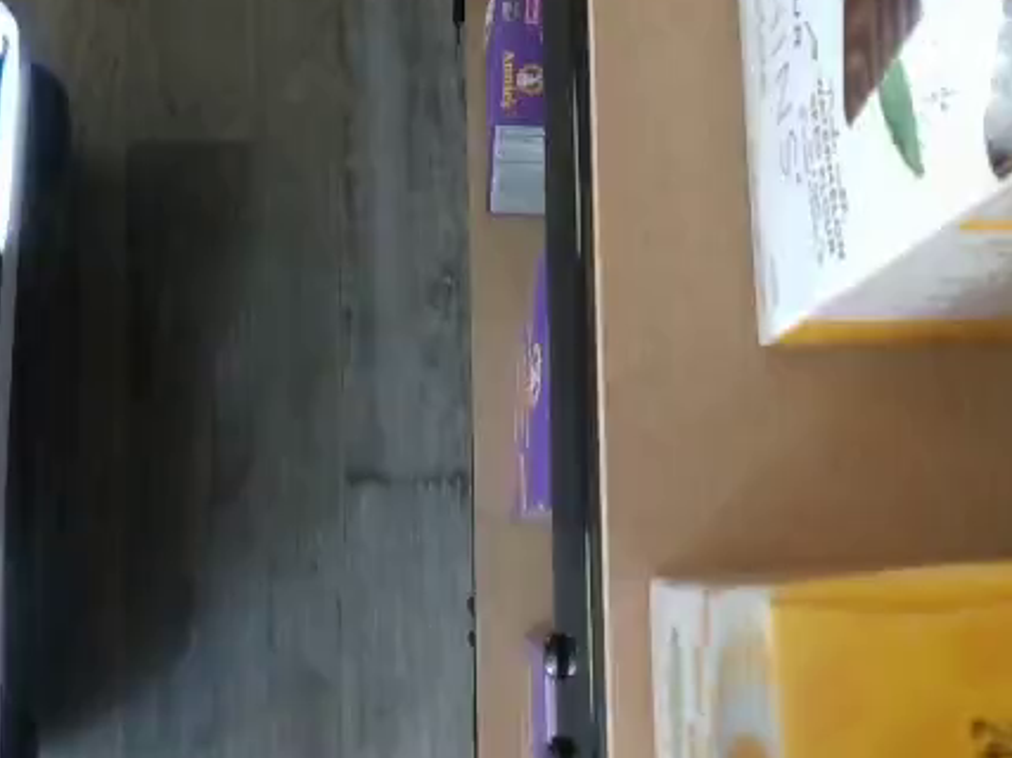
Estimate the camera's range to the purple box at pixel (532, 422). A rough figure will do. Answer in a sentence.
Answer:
Relative to the camera, the purple box at pixel (532, 422) sits at a depth of 75cm.
